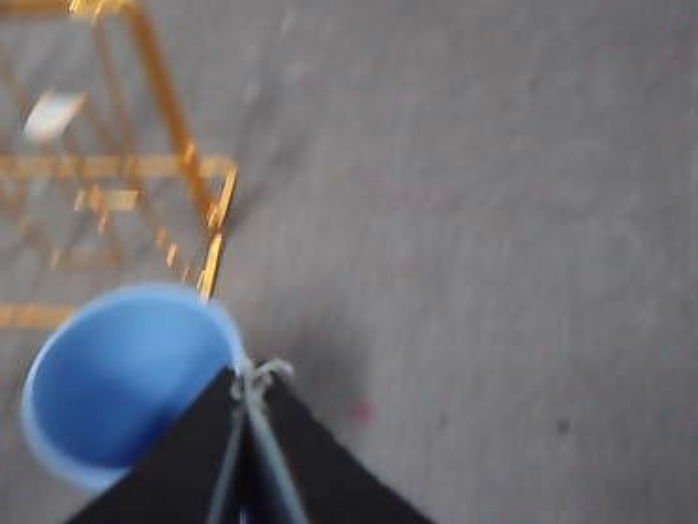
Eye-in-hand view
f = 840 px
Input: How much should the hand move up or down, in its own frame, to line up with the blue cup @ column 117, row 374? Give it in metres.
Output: Move the gripper 0.120 m down.
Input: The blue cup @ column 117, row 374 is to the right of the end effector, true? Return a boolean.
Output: false
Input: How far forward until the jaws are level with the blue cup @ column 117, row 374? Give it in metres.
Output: It's 0.211 m.
